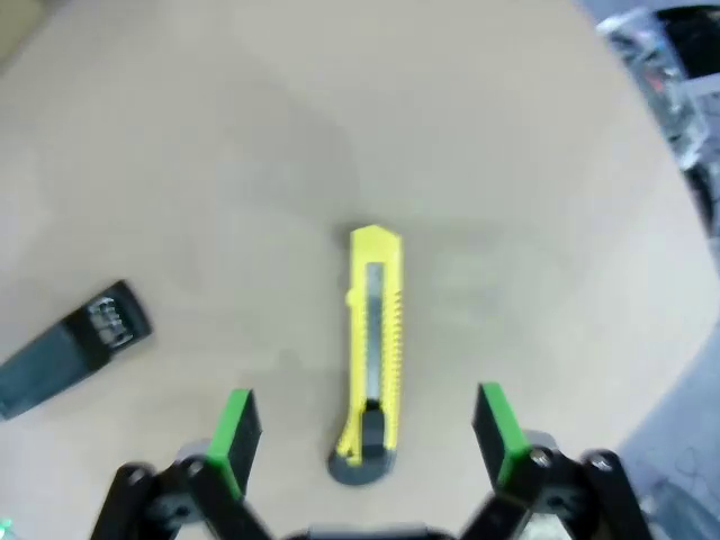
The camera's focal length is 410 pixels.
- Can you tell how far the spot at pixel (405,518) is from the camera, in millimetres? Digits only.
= 234
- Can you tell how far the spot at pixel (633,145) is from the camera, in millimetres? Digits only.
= 211
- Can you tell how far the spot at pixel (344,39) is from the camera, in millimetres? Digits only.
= 181
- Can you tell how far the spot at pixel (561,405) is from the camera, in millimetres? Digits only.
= 235
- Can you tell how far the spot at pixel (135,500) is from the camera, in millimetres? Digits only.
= 77
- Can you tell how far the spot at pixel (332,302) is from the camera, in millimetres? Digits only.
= 203
